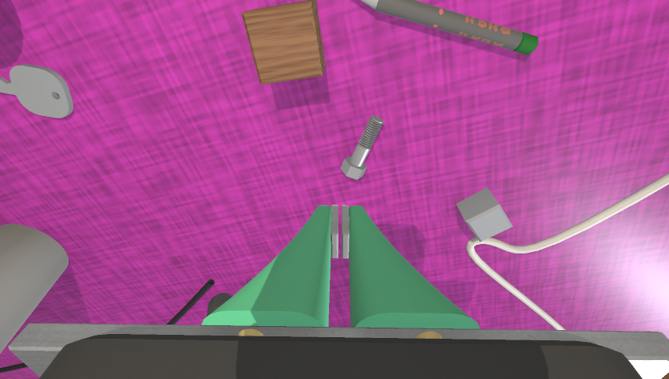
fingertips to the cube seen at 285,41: 7.5 cm
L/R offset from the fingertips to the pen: 5.2 cm to the right
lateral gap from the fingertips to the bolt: 1.2 cm to the right
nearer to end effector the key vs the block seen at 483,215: the block
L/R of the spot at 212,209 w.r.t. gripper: left
